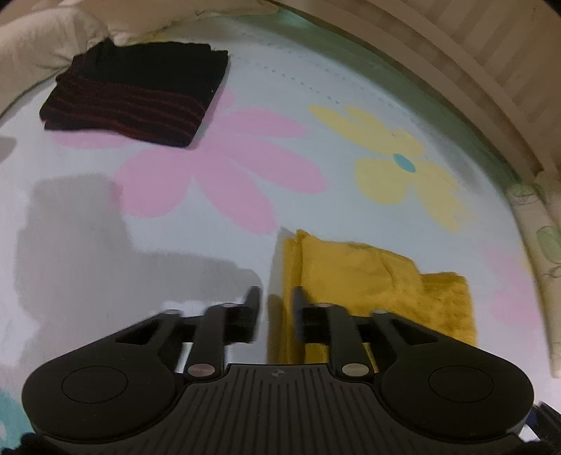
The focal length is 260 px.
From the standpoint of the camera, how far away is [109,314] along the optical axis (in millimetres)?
137

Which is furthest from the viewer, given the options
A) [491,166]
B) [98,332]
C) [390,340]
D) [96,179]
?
[491,166]

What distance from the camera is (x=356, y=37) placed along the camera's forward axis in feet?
2.13

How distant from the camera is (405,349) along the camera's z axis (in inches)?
2.70

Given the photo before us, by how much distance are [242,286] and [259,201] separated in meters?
0.08

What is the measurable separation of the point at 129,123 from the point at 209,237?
0.477 feet

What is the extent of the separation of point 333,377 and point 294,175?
0.739 ft

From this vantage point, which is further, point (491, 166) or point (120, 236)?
point (491, 166)

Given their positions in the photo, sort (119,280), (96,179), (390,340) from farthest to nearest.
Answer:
(96,179) → (119,280) → (390,340)

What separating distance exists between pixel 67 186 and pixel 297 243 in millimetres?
199

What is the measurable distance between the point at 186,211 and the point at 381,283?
158mm

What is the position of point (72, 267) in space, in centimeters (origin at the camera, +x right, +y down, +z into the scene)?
(-14.2, 1.9, 13.9)

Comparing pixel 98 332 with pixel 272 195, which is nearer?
pixel 98 332

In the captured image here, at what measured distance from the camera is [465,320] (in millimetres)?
194

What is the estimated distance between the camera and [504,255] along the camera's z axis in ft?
1.32

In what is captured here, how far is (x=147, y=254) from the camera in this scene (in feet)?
0.55

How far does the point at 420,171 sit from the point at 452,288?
0.25 meters

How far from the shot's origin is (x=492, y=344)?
10.26 inches

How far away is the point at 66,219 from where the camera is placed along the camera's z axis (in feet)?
0.50

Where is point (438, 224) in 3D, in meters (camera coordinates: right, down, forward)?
(0.230, -0.022, 0.332)

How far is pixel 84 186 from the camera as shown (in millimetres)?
171

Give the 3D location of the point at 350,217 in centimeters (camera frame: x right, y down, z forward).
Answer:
(7.4, -2.3, 26.4)

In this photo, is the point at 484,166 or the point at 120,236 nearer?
the point at 120,236
